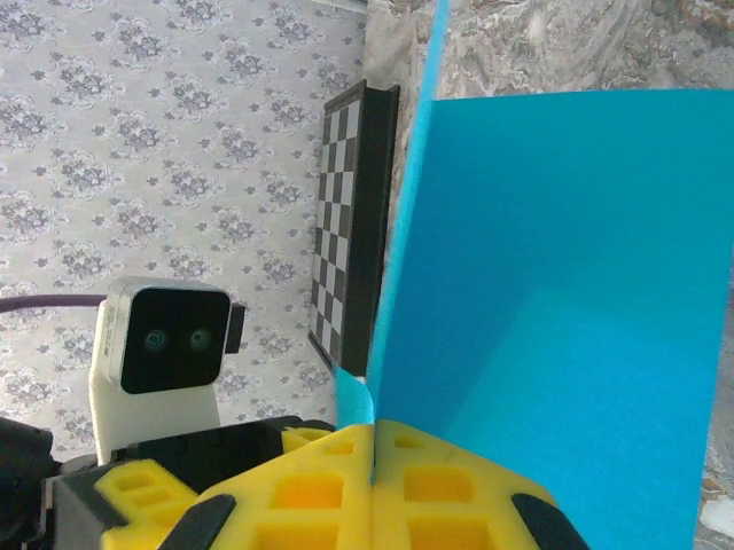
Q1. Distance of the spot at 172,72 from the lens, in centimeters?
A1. 58.6 centimeters

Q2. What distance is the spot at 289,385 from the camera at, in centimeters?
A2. 69.7 centimeters

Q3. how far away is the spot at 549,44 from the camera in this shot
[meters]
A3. 0.282 meters

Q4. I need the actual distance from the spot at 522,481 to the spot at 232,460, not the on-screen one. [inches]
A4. 5.9 inches

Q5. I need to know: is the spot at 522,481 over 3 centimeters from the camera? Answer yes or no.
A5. Yes

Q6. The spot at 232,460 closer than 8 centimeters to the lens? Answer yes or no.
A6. No

